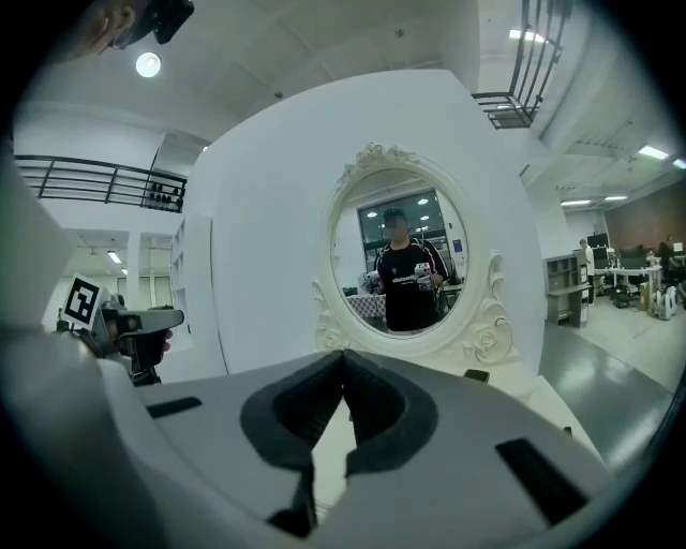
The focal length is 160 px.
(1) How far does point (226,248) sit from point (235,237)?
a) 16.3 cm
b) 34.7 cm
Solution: a
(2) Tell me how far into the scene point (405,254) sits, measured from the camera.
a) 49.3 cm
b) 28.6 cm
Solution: a
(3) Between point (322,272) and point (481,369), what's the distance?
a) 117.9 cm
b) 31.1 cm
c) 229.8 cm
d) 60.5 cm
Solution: d
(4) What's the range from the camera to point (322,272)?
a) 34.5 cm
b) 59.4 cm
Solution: b
